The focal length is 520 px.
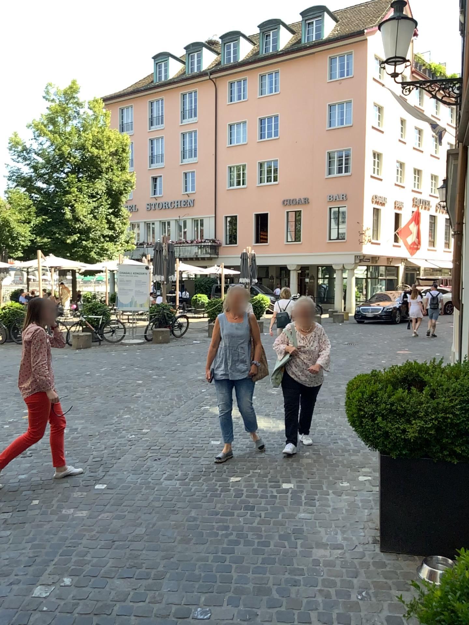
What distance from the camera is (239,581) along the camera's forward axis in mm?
2865

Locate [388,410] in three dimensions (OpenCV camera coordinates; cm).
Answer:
(92, 60, 315)

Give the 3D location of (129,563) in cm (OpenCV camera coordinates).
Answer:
(-62, 148, 306)

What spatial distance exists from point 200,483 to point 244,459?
698mm

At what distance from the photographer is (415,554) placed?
3088 millimetres

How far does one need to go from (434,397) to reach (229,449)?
7.41ft

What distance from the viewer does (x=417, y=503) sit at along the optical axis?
123 inches

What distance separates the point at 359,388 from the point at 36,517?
7.98 ft

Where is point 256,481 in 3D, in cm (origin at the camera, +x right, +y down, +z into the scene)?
(17, 142, 434)

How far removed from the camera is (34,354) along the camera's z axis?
434 cm

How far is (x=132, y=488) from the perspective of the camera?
4203 millimetres

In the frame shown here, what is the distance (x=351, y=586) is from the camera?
280 centimetres

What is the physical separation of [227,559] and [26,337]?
2.42 m

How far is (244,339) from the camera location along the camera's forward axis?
481 cm

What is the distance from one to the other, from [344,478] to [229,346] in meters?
1.52

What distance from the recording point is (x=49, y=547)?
327cm

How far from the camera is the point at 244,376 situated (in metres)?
4.89
